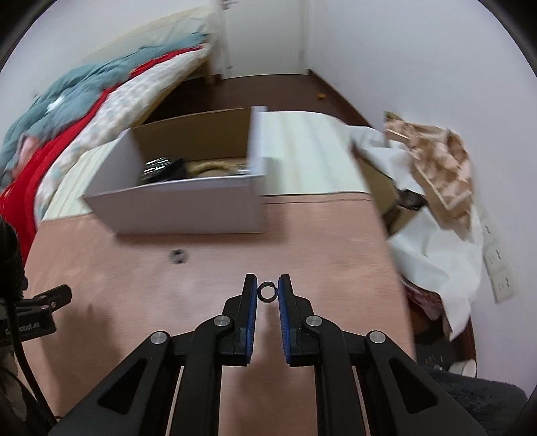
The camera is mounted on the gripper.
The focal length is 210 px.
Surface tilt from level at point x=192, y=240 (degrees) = 0
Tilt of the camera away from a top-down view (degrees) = 36
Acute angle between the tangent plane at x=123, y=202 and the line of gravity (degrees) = 1
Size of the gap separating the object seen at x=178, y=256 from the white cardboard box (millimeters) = 15
